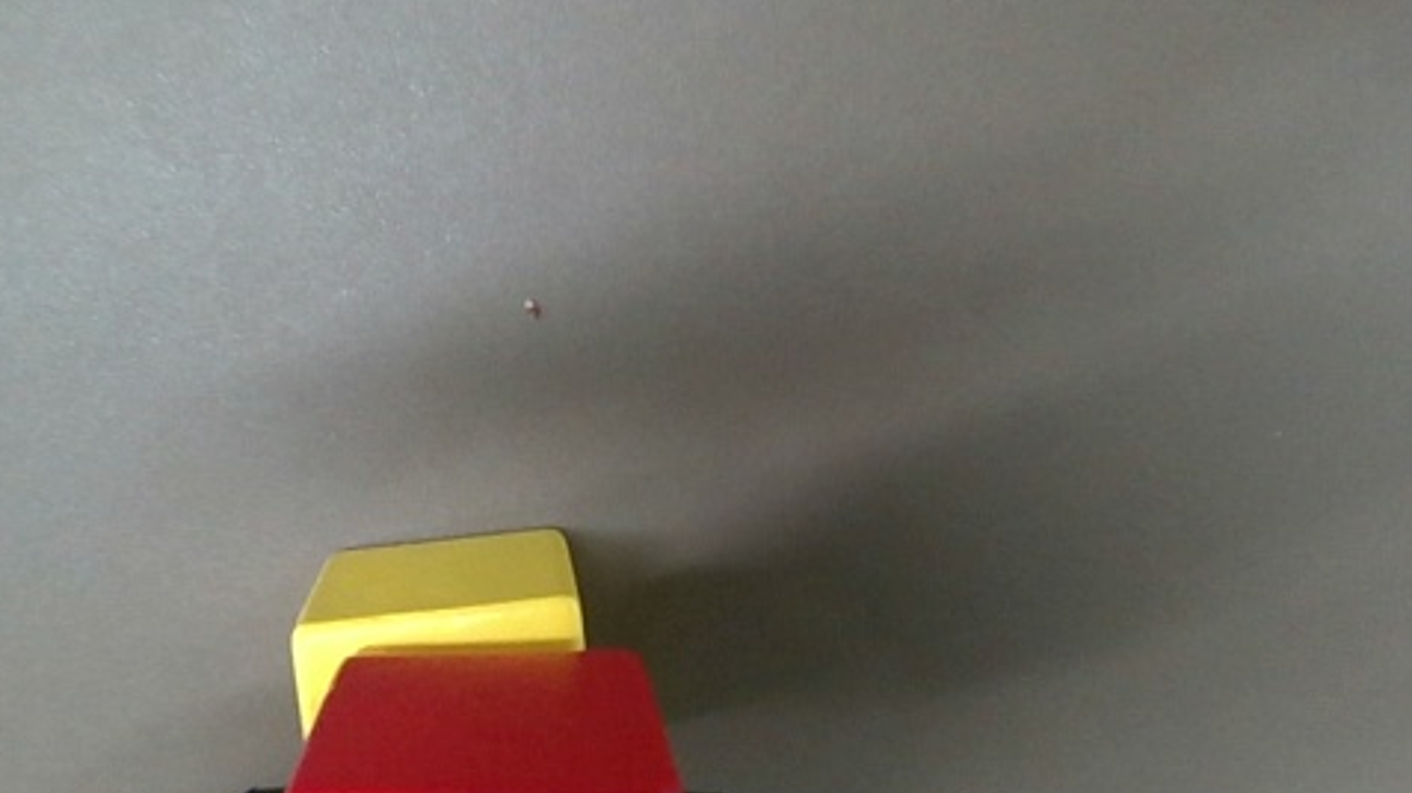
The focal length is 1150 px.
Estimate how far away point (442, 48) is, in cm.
23.0
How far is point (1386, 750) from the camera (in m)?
0.264
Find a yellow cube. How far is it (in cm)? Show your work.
Pixel: (442, 596)
Edge pixels: (291, 655), (572, 564)
Size in pixels = √((572 − 291)² + (655 − 564)²) = 295 px
Actual size ≈ 5.3 cm
Depth = focal length × actual size / size in pixels = 1150 × 5.3 / 295 = 20.7 cm
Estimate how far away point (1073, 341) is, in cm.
24.3
